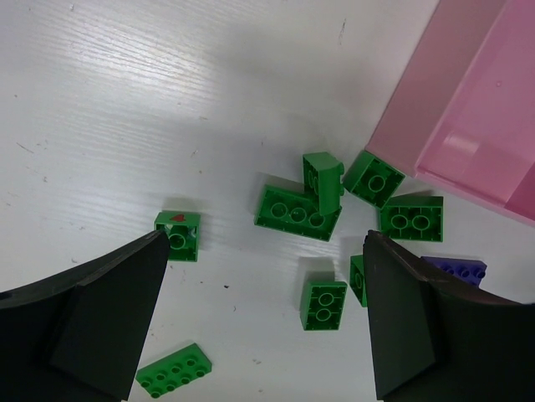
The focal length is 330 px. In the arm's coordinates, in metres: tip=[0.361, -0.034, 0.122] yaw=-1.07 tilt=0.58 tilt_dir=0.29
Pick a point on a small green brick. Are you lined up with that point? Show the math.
Small green brick: at (188, 364)
Where the gripper would land: (240, 181)
Gap right in the picture: about -0.051 m
Gap up in the picture: about -0.170 m
Picture right, in the arm's axes = (cos(yaw), sin(yaw)) = (cos(-1.07), sin(-1.07)) = (0.480, -0.877)
Picture up, in the arm's axes = (-sin(yaw), cos(yaw)) = (0.877, 0.480)
Move = gap right * picture right + gap up * picture up = -0.051 * (0.480, -0.877) + (-0.170) * (0.877, 0.480) = (-0.174, -0.037) m
Goal = tip + move = (0.361, -0.034) + (-0.174, -0.037) = (0.187, -0.071) m
Length of the move = sqrt((-0.174)^2 + (-0.037)^2) = 0.178 m
Lined up (within 0.02 m)? 0.178 >= 0.02, so no
